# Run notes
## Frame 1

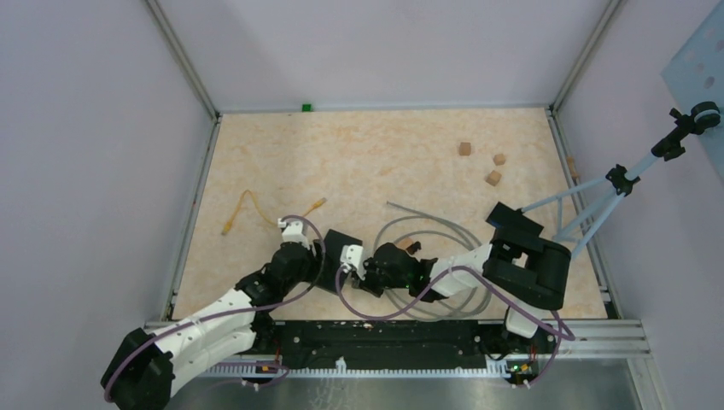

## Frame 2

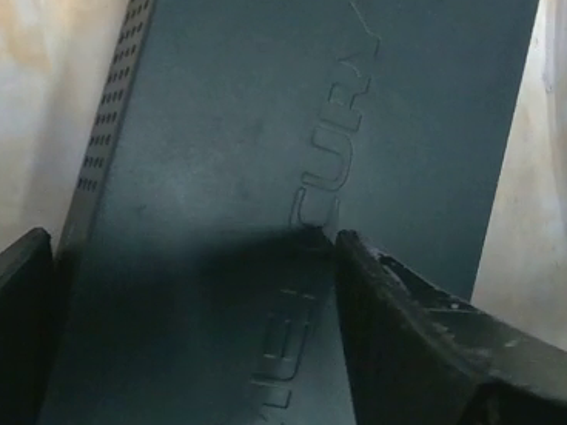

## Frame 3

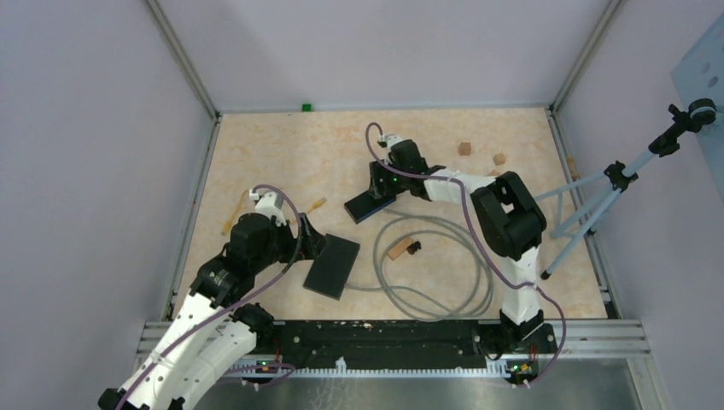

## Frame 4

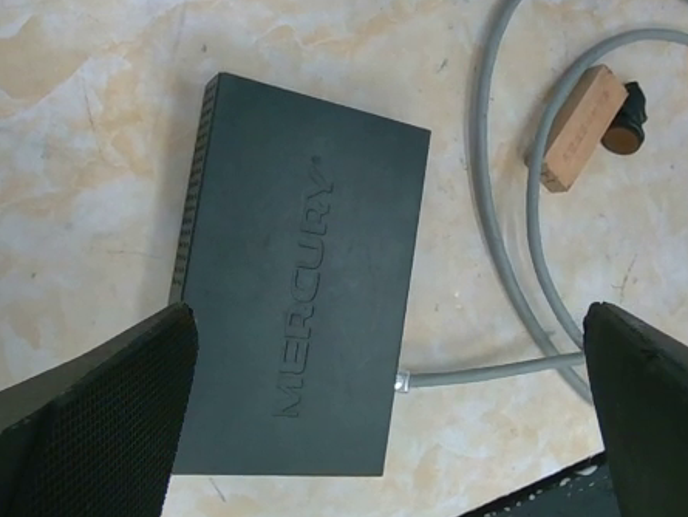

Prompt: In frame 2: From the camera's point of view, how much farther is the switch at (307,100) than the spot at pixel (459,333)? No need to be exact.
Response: Estimated 5 centimetres.

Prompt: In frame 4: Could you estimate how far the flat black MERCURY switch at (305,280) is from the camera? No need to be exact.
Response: 28 centimetres, roughly.

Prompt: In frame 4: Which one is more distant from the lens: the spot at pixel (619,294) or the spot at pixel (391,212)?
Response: The spot at pixel (619,294) is the more distant one.

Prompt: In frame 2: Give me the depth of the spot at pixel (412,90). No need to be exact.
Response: Looks like 16 centimetres.

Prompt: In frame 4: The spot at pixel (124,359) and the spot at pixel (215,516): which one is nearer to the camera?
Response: Going with the spot at pixel (124,359).

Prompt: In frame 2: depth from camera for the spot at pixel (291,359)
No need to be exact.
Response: Roughly 15 centimetres.

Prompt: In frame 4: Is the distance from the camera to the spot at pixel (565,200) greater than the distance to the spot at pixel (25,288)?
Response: Yes.

